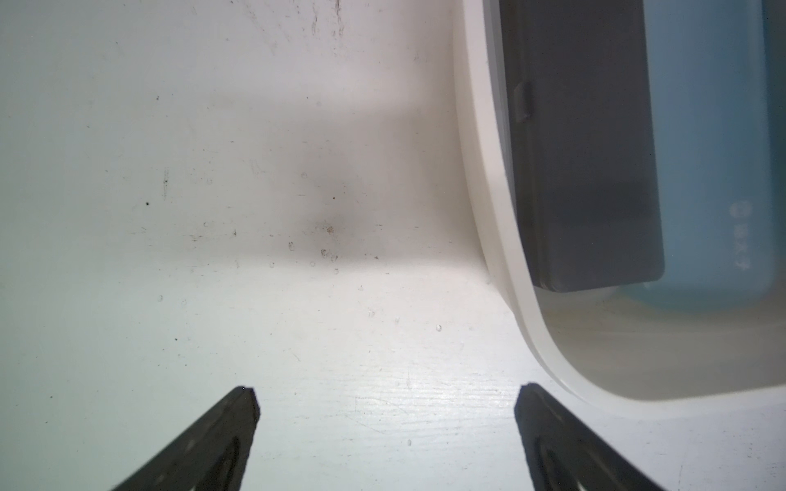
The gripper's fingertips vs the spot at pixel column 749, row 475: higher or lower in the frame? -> The gripper's fingertips are higher in the frame.
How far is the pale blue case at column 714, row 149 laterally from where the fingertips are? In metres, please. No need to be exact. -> About 0.20m to the right, I think.
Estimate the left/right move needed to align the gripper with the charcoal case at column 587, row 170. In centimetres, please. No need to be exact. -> Probably 11cm to the right.
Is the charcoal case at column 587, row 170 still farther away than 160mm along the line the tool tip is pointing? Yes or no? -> no
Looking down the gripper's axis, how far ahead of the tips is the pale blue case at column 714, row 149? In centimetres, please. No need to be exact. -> Roughly 11cm ahead of the tips.
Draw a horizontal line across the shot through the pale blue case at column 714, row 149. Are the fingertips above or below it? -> In the shot, the fingertips are below the pale blue case at column 714, row 149.
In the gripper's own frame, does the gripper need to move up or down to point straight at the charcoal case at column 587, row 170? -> It's up in the gripper's frame.
